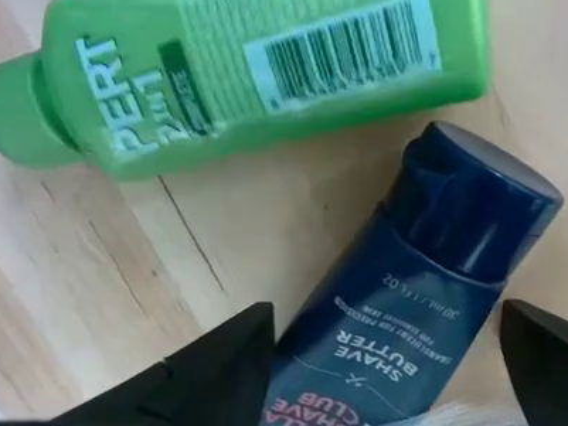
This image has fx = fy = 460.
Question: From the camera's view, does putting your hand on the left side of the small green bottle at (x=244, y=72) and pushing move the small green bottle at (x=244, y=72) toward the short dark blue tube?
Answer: yes

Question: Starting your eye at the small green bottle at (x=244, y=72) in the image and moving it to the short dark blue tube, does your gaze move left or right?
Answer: right

